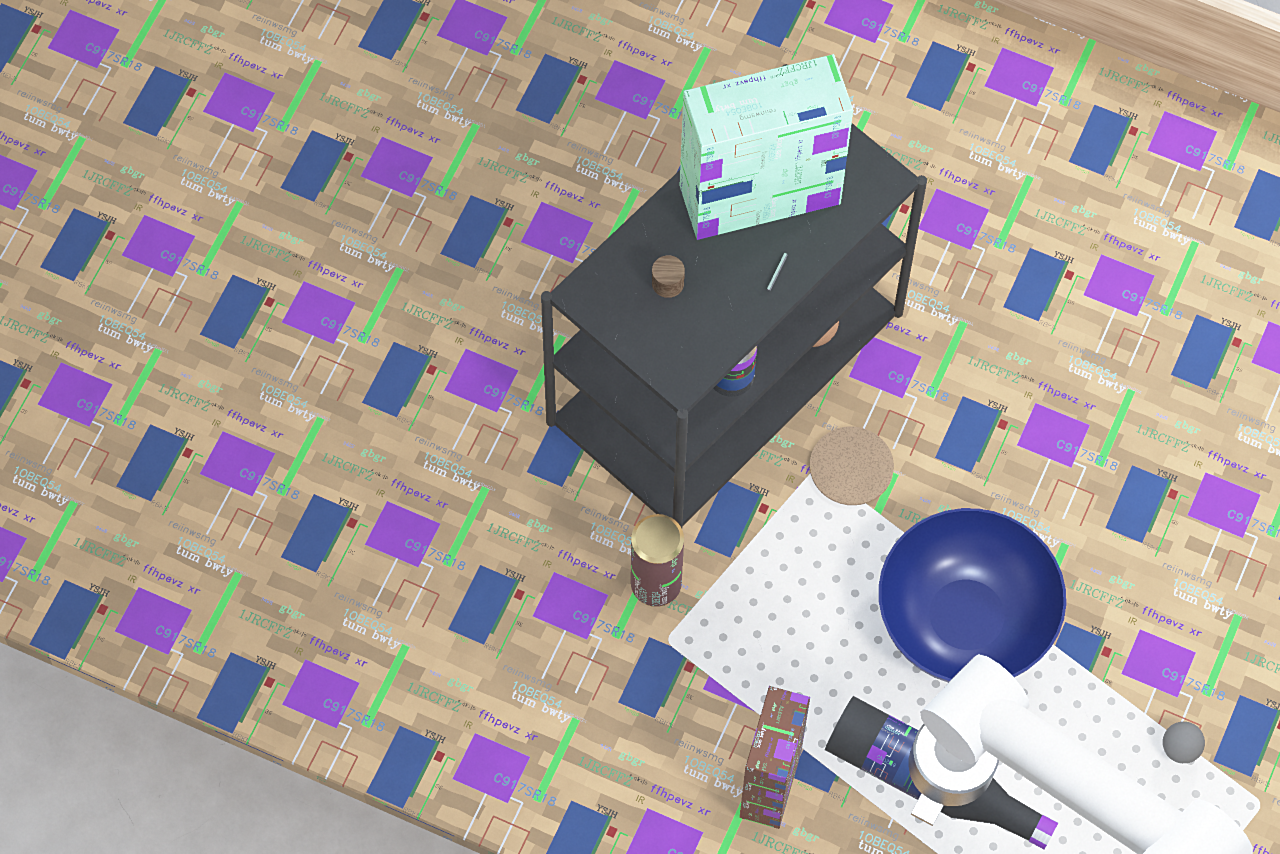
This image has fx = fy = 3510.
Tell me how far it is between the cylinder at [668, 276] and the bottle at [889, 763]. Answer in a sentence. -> In the real scene, the cylinder at [668, 276] and the bottle at [889, 763] are separated by 0.52 meters, point to point.
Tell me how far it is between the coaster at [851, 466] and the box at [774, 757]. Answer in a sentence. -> In the real scene, the coaster at [851, 466] and the box at [774, 757] are separated by 0.42 meters, point to point.
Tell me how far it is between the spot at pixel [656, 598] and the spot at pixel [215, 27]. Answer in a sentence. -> In the real scene, the spot at pixel [656, 598] and the spot at pixel [215, 27] are separated by 0.84 meters, point to point.
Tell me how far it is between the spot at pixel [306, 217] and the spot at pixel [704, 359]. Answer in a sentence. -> In the real scene, the spot at pixel [306, 217] and the spot at pixel [704, 359] are separated by 0.61 meters, point to point.
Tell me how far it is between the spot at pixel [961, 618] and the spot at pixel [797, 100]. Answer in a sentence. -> In the real scene, the spot at pixel [961, 618] and the spot at pixel [797, 100] are separated by 0.63 meters, point to point.
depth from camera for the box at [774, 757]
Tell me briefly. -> The scene depth at the box at [774, 757] is 3.40 meters.
